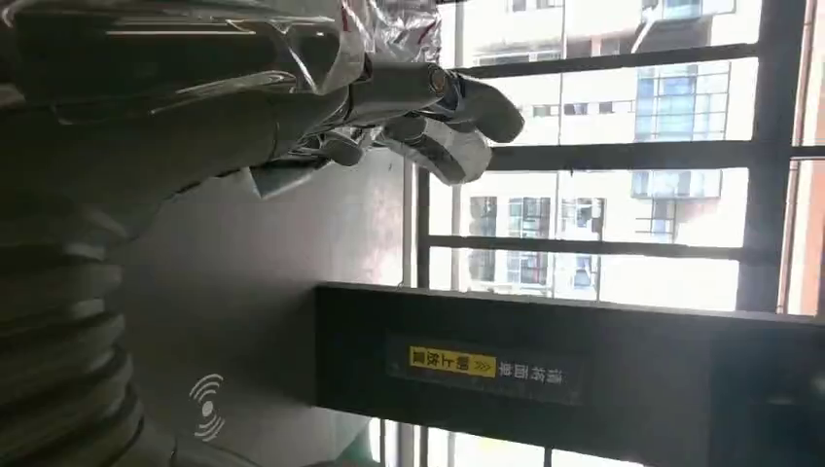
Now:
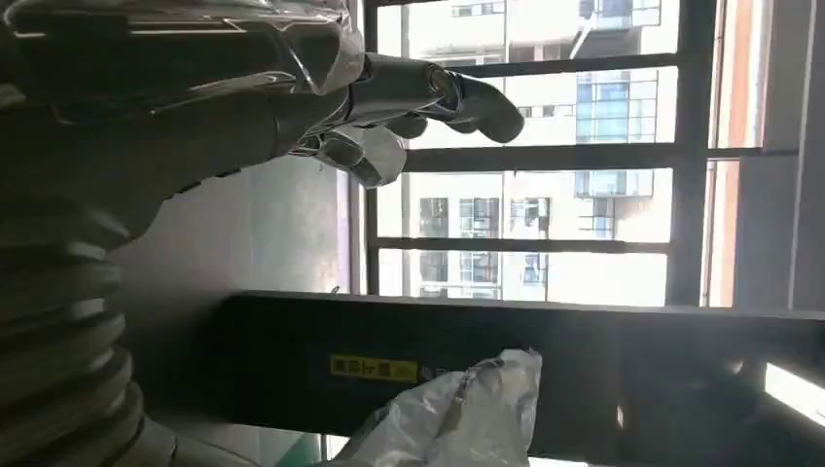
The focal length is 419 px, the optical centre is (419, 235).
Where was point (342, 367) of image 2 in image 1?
[421, 359]
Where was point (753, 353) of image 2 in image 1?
out of view
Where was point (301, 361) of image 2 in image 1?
[380, 351]
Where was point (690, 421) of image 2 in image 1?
[792, 435]
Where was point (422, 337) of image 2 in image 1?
[502, 333]
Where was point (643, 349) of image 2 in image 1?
[738, 356]
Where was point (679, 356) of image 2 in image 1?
[780, 365]
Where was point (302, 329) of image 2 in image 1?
[382, 320]
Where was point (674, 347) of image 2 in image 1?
[774, 356]
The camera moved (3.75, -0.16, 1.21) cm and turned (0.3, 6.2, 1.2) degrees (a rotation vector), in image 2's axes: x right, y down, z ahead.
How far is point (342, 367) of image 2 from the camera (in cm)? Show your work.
Same point in image 1: (421, 359)
Lens distortion: small
Without the rotation = (421, 359) rotated by (-0.3, -6.2, -1.2) degrees = (378, 362)
Disparity in x = 378 - 342 = 36 px
Pixels from centre = 378 - 419 = -41 px
Depth = (focal length * move right - pixels from centre * move ahead) / disparity = (419 * 3.75 - (-41) * 1.21) / 36 = (1571.25 - (-49.61)) / 36 = 1620.86 / 36 = 45.0 cm
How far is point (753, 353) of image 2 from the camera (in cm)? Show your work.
Same point in image 1: out of view, so can't triangulate
Depth: about 35.6 cm
